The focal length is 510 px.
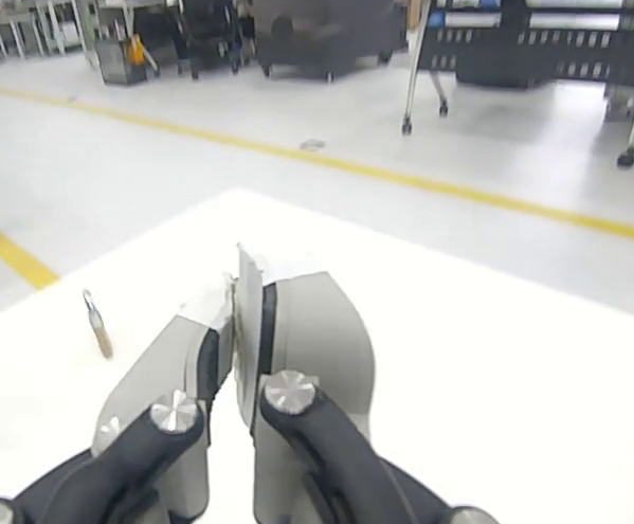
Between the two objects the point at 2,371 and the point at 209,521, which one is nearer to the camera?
the point at 209,521

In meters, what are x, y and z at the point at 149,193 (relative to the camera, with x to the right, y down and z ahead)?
(-0.763, -0.346, 2.298)

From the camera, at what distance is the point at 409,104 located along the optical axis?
2.742m

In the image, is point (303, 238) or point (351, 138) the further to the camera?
point (351, 138)

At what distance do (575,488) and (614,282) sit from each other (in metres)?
1.470

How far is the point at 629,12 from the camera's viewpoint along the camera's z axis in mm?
2195

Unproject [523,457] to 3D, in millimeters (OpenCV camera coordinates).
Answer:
(138, 129, 368)

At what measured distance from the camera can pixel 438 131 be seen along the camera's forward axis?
9.093 feet

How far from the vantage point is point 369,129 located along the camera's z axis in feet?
9.402

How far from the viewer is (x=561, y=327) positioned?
0.477 meters

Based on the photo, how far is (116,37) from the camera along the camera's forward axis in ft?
13.016

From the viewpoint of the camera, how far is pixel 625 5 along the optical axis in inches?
87.47

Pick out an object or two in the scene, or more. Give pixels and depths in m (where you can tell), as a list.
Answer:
- small silver key (239, 269)
- padlock (100, 325): 0.460 m

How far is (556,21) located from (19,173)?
2.685 meters

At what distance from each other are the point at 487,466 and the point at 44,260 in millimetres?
1856

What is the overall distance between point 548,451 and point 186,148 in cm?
265.2

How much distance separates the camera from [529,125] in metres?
2.798
